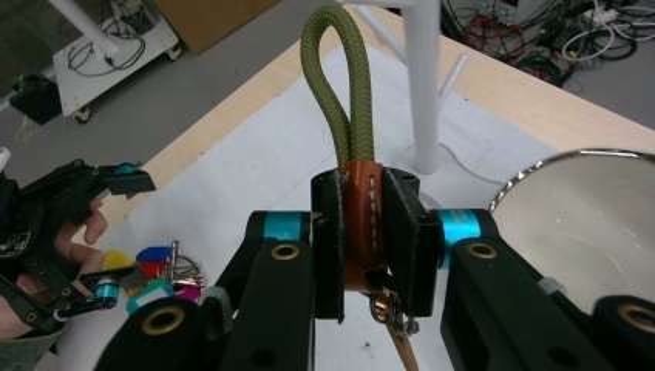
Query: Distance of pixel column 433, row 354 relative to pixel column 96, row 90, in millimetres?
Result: 2017 millimetres.
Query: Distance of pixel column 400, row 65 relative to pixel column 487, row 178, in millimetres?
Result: 185 millimetres.
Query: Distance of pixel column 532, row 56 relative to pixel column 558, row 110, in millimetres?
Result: 962 millimetres.
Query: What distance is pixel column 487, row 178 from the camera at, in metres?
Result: 0.31 metres.
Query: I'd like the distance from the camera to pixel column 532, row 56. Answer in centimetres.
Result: 112 centimetres.
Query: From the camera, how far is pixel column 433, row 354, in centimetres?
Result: 26 centimetres.
